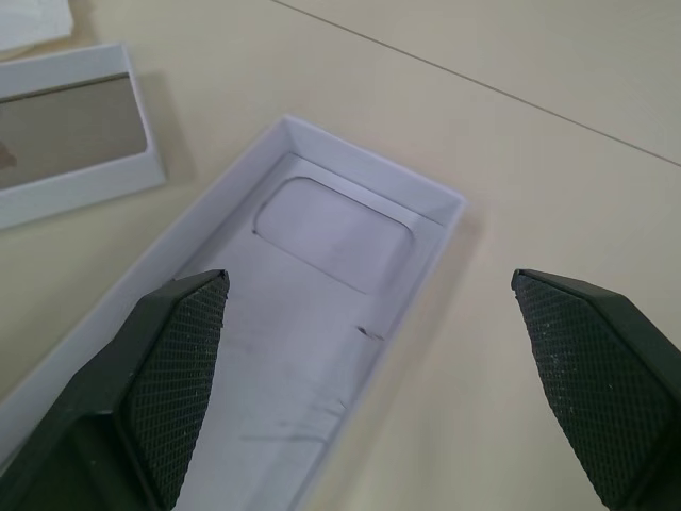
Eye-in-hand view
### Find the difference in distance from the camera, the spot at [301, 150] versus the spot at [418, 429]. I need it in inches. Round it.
3in

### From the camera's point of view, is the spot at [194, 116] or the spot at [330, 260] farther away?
the spot at [194, 116]

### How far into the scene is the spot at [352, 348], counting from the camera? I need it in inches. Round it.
7in

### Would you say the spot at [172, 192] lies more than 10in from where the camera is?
no

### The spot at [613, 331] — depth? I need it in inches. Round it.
3in

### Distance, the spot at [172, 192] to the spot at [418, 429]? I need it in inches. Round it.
6in

